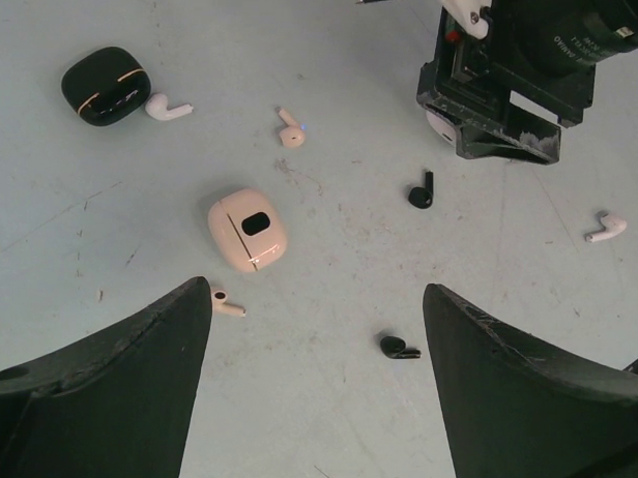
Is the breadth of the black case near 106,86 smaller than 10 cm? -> yes
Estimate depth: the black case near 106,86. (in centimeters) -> about 29.0 cm
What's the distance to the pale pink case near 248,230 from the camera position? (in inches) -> about 11.5 in
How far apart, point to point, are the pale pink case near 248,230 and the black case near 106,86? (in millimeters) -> about 133 mm
